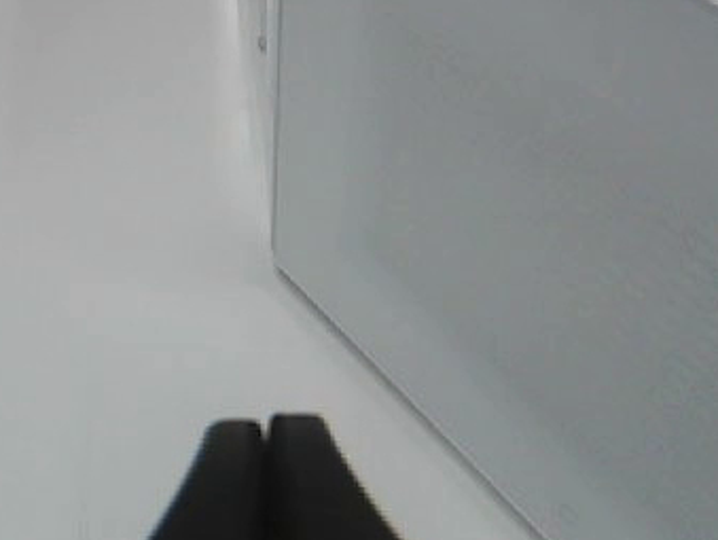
Using depth, how far is the point at [392, 392] from the point at [22, 507] in meters? Just the number.
=> 0.16
Work out which of the point at [392, 392] and the point at [524, 198] is closer to the camera.
=> point at [524, 198]
Between the point at [416, 333] and the point at [524, 198], how far is it in meters? Just the number.
=> 0.11
Camera-to-point at [416, 333] range in meters? Just the number.
=> 0.42
What's the distance from my viewpoint to the point at [509, 18] in meters? Just the number.
=> 0.29
Camera-to-point at [22, 507] range in meters? Just the number.
=> 0.42
Estimate the camera's range to the point at [558, 109]. Give it in meters. Just the number.
=> 0.30
Give me the range from the camera to the point at [515, 528]. Give it in meters. Just the number.
=> 0.43
